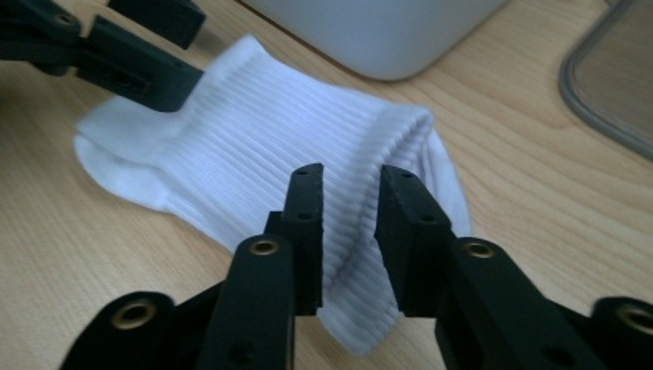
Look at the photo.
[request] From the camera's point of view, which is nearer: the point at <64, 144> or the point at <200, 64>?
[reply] the point at <64, 144>
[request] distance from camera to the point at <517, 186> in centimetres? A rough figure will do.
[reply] 16 cm
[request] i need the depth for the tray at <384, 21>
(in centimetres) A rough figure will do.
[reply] 15 cm
